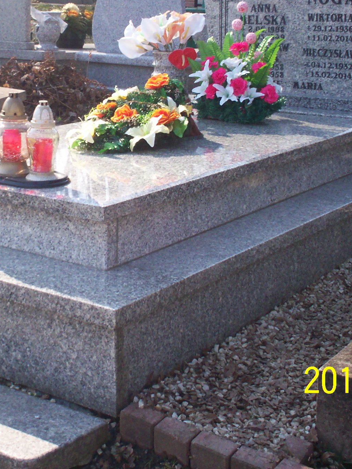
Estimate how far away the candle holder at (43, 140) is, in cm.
266.7
